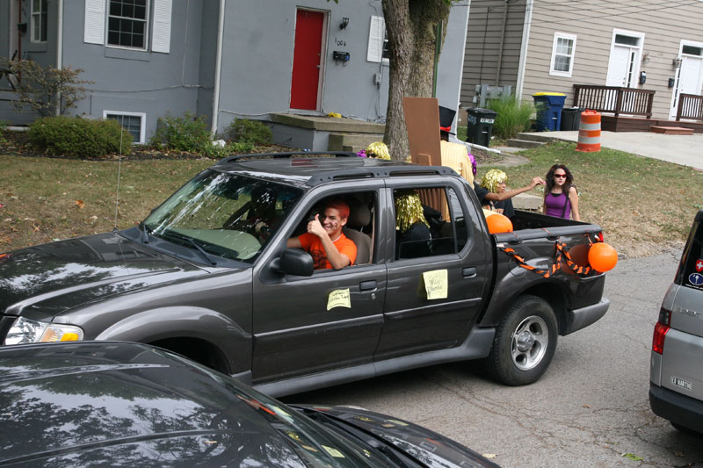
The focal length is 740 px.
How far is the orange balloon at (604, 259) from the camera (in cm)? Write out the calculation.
Endpoints: (587, 257), (618, 257)
True size ≈ 26.7 cm
Size in pixels = 618 - 587 = 31 px
Distance from the camera = focal length · true size / size in pixels = 740 · 26.7 / 31 = 637.4 cm
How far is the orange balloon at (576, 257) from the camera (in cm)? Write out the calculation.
Endpoints: (558, 260), (588, 260)
True size ≈ 26.2 cm
Size in pixels = 588 - 558 = 30 px
Distance from the camera = focal length · true size / size in pixels = 740 · 26.2 / 30 = 646.3 cm
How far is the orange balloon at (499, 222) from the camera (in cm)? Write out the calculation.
Endpoints: (486, 223), (512, 223)
True size ≈ 22.0 cm
Size in pixels = 512 - 486 = 26 px
Distance from the camera = focal length · true size / size in pixels = 740 · 22.0 / 26 = 626.2 cm
